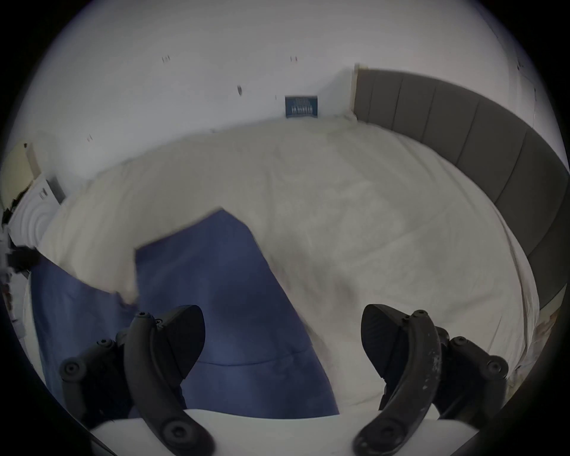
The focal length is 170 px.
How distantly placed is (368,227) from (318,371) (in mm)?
183

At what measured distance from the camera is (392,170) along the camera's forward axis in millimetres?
313

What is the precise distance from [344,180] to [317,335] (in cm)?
25.6

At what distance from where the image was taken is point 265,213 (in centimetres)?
23.9

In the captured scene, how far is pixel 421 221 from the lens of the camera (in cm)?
21.3

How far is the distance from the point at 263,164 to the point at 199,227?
0.646ft

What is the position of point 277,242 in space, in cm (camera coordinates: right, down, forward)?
(-1.0, 1.7, 20.3)

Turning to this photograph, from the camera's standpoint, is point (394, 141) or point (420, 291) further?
point (394, 141)

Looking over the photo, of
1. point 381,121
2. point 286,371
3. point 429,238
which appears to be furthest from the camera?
point 381,121

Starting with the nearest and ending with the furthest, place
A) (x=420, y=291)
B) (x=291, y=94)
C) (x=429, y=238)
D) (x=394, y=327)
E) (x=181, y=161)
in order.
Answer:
(x=394, y=327) < (x=420, y=291) < (x=429, y=238) < (x=181, y=161) < (x=291, y=94)

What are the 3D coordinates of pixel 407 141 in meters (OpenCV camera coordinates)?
(0.398, -0.282, 0.405)

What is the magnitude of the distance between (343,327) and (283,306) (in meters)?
0.061

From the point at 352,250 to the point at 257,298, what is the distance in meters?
0.123

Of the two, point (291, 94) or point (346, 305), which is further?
point (291, 94)

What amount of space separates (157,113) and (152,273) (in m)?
0.876

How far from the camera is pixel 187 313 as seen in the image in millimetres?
78

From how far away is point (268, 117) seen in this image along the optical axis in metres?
0.747

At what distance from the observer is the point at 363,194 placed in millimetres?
259

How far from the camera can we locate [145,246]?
0.204m

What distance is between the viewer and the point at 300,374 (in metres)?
0.110

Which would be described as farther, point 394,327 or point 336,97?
point 336,97

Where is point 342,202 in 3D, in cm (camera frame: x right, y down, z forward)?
(8.9, -4.1, 24.8)

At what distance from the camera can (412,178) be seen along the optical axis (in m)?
0.290
